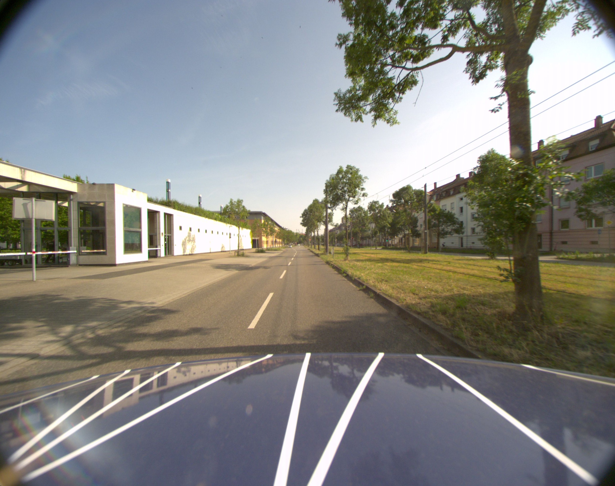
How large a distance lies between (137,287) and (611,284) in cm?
1688

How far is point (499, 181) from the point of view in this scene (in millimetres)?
3047

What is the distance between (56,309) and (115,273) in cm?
730

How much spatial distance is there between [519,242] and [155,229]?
3042 cm

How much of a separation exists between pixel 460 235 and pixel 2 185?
62.1 meters

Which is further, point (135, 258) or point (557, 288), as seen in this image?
point (135, 258)

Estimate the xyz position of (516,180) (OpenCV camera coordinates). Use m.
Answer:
(2.85, -0.89, 2.97)

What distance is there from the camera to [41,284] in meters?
8.96

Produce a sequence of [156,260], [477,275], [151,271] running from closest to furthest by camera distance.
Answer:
[477,275] → [151,271] → [156,260]

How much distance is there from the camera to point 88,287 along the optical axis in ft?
28.4

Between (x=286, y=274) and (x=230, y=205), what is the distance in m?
19.9

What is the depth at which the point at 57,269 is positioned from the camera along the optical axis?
1344 cm

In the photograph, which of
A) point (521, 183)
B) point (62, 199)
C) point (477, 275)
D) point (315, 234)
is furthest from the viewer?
point (315, 234)

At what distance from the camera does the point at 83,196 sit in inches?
566

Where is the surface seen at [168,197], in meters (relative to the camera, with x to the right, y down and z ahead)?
(-17.31, -5.90, 26.60)

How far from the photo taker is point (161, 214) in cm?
2303

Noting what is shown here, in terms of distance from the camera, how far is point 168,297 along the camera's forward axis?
727 cm

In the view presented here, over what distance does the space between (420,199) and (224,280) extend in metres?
27.3

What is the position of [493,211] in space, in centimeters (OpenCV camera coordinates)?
(267, -49, 312)

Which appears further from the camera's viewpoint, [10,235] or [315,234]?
[315,234]

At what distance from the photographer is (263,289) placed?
8.36 meters

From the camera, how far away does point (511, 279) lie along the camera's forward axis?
3231mm
